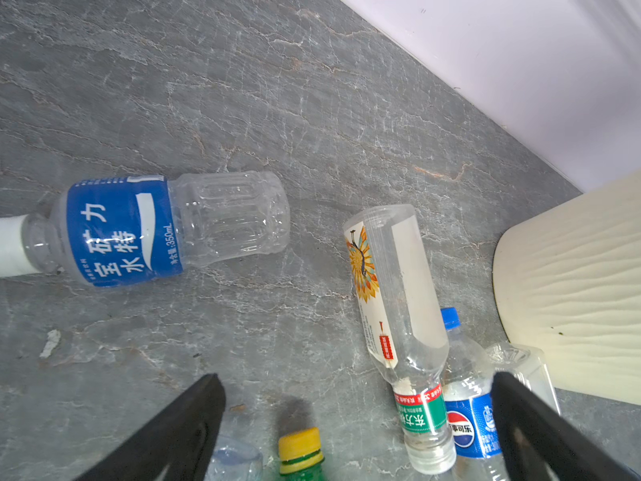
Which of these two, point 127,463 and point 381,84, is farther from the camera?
point 381,84

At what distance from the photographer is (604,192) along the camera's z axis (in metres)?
0.257

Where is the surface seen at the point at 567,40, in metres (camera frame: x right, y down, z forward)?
(0.370, -0.280, 0.359)

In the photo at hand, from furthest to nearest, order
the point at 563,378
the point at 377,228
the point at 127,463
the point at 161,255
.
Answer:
the point at 563,378, the point at 377,228, the point at 161,255, the point at 127,463

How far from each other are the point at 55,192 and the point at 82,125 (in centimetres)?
5.4

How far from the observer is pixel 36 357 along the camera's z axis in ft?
0.616

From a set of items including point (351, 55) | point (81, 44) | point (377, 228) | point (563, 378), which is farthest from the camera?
point (351, 55)

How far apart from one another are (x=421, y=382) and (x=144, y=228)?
0.218 meters

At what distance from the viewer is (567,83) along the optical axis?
1.306 ft

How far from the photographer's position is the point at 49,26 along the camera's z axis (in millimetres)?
244

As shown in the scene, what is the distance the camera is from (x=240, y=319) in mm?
229

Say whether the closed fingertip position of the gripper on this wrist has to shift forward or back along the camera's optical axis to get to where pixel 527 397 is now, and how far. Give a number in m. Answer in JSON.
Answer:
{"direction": "back", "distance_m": 0.023}

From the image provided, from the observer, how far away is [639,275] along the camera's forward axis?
0.655ft

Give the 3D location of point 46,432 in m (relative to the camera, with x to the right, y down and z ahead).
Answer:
(-0.158, 0.105, 0.180)

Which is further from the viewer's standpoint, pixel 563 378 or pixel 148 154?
pixel 563 378

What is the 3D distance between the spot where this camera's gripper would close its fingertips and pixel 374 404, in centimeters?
18.1

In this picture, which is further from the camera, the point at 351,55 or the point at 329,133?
the point at 351,55

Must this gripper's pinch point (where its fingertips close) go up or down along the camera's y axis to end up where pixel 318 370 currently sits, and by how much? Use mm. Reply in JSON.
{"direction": "down", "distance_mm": 56}

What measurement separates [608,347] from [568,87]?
0.404 meters

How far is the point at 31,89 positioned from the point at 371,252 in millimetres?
282

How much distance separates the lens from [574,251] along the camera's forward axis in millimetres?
254

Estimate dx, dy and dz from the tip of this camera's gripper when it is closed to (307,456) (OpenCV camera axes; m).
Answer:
(-0.018, 0.090, 0.097)

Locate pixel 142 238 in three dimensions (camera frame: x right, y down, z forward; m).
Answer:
(-0.101, -0.001, 0.169)

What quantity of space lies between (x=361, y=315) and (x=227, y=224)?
0.136 meters

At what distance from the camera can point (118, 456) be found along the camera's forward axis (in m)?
0.071

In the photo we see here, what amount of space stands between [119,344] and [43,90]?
0.190 m

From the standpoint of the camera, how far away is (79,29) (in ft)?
0.824
